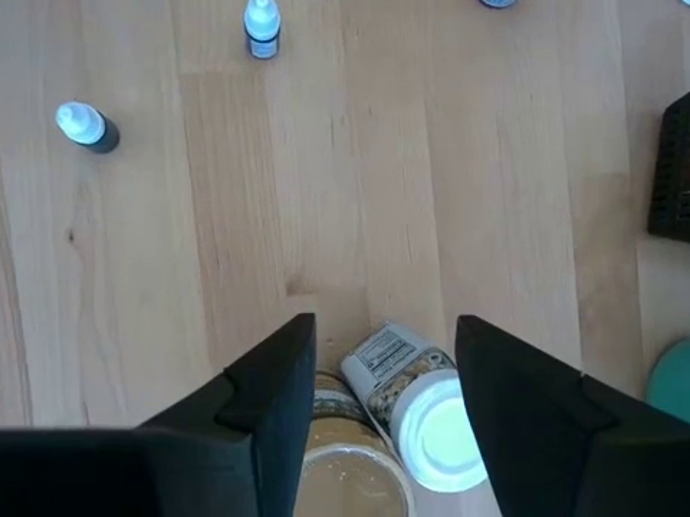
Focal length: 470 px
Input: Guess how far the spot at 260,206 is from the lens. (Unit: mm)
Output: About 268 mm.
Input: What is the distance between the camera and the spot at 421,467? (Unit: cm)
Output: About 17.5 cm.
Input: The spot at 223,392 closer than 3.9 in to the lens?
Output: Yes.
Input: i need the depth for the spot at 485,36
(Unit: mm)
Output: About 289 mm.
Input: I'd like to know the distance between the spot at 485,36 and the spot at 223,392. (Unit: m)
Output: About 0.291 m.
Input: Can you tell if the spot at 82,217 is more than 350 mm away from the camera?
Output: No.
